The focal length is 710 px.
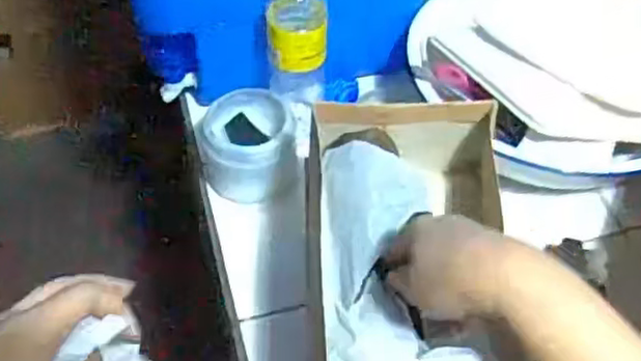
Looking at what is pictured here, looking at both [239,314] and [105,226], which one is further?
[105,226]

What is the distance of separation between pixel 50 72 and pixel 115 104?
0.205 m

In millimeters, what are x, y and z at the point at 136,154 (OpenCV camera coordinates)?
(-557, -79, 2126)

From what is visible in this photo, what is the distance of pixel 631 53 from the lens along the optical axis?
789 millimetres

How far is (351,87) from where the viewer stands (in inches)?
32.54

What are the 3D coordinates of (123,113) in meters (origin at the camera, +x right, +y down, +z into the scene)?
(-0.582, -0.197, 2.081)

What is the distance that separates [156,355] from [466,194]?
1717mm

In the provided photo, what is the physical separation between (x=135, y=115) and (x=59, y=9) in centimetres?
36.4

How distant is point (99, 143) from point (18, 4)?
45.0cm

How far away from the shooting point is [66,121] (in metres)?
2.029

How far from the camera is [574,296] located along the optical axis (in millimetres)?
353

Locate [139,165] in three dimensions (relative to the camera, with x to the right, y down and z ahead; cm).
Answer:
(-54.7, -4.5, 212.2)

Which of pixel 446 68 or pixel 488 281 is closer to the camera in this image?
pixel 488 281

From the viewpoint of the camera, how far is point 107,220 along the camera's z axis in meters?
2.134

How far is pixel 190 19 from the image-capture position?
2.404 feet

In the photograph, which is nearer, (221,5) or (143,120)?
(221,5)

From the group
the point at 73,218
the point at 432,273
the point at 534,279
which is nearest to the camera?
the point at 534,279

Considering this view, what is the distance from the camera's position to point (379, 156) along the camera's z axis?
1.860ft

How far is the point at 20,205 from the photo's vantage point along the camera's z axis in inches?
78.81

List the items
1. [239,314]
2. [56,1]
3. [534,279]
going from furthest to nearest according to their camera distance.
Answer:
[56,1]
[239,314]
[534,279]

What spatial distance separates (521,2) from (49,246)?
5.409ft

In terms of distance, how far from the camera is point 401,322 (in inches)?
18.80

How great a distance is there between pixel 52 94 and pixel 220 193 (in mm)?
1429
